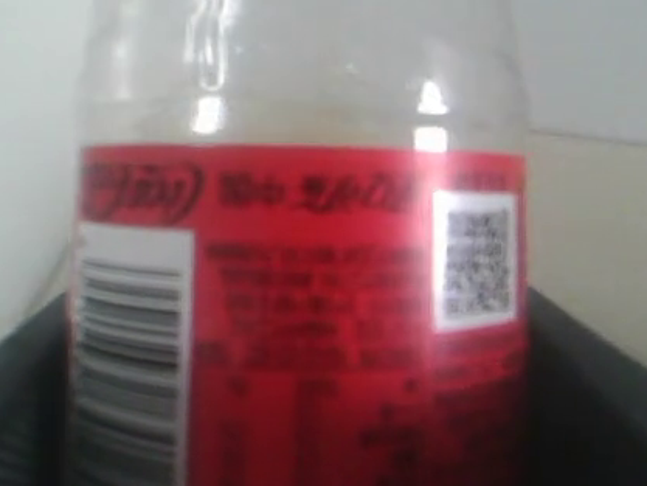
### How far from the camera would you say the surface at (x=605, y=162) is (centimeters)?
52.9

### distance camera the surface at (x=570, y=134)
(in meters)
0.537

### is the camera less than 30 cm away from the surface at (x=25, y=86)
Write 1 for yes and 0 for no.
0

